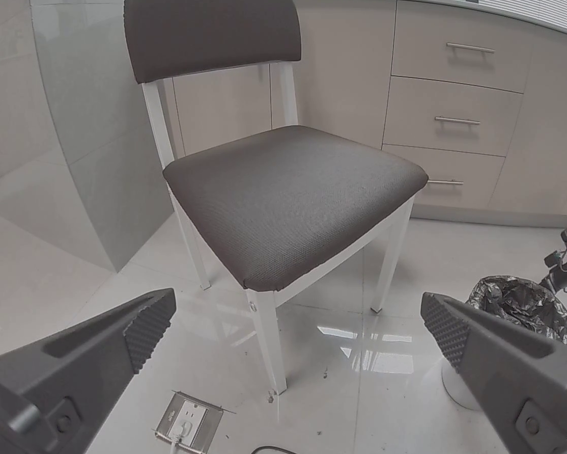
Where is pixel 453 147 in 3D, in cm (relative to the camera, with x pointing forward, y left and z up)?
(73.9, -56.0, 23.8)

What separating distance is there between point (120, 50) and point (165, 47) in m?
0.40

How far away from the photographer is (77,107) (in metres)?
0.53

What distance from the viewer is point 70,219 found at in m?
0.71

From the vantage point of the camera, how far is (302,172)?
424 millimetres

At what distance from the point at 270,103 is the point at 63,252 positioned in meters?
0.98

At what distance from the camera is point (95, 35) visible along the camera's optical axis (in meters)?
0.49

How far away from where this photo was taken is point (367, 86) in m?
0.69

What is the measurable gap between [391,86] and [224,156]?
0.55 m

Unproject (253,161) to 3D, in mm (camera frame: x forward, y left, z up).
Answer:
(464, 55, 117)

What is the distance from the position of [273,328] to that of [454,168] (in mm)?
795

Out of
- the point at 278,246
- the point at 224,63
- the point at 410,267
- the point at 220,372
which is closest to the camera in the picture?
the point at 278,246

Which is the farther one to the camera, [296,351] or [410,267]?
[410,267]

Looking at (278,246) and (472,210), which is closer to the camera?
(278,246)

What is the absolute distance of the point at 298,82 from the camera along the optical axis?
73.1 cm

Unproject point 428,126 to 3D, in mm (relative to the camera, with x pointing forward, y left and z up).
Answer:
(716, -461, 300)

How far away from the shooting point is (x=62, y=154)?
535 mm

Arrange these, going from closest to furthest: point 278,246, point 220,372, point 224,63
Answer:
point 278,246
point 224,63
point 220,372

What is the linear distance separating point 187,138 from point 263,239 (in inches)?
31.61

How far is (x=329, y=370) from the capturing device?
609 millimetres

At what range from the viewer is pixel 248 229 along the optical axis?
323 millimetres

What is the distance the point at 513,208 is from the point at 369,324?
2.408 ft
